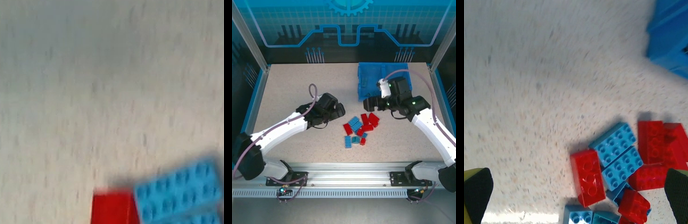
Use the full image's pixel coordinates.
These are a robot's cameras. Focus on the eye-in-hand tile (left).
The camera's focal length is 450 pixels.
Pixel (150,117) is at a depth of 15 inches.
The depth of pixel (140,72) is 15 inches.
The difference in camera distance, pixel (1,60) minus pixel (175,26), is 3 inches.
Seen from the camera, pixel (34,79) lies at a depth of 17 inches.
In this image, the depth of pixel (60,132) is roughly 16 inches.
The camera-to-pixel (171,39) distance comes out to 15 inches.
